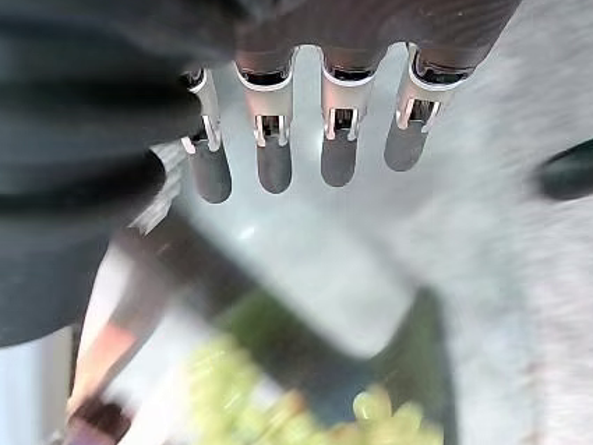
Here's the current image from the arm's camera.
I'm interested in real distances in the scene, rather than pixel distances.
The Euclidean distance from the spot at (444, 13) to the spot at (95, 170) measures 5.5 centimetres.
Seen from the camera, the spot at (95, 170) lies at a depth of 5.2 centimetres.
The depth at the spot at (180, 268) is 40.7 centimetres.
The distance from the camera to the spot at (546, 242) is 66.2 centimetres.
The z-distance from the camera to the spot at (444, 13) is 7.1 centimetres.
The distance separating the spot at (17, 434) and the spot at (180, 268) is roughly 33.2 centimetres.
